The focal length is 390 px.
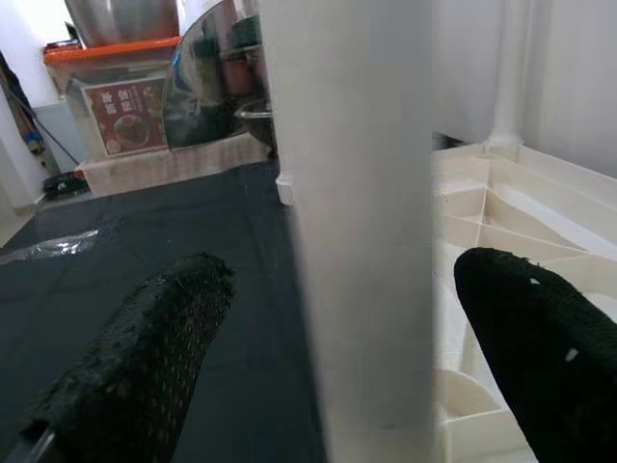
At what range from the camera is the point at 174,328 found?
2.78 inches

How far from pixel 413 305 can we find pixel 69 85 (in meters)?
1.217

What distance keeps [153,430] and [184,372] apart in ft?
0.042

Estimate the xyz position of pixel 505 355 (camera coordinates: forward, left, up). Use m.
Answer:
(0.081, -0.040, -0.026)

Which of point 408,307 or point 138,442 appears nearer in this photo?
point 138,442

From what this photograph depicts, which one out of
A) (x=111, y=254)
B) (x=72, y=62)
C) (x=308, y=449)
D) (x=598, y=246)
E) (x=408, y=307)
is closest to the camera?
(x=408, y=307)

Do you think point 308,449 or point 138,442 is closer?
point 138,442

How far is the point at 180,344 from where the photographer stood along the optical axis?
73mm

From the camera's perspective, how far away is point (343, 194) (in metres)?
0.072

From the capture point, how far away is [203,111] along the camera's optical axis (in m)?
1.079

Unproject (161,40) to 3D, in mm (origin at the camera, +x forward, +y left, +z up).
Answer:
(1047, 405, 514)

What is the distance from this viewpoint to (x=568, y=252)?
1.051 ft

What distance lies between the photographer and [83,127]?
1.057 metres

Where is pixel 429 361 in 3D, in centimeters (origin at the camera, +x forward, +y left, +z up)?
(8.9, -2.7, -2.9)

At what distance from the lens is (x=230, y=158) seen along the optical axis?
1077 millimetres

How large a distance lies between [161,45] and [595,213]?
3.501ft

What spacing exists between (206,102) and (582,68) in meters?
0.870

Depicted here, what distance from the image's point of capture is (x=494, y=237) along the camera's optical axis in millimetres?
351

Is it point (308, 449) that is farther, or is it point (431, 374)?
point (308, 449)

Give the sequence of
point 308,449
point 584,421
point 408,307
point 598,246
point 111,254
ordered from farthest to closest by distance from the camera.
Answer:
point 111,254, point 598,246, point 308,449, point 408,307, point 584,421

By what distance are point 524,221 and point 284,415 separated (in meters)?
0.322

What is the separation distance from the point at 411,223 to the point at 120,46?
1.186 meters

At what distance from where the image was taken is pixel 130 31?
105.5 centimetres
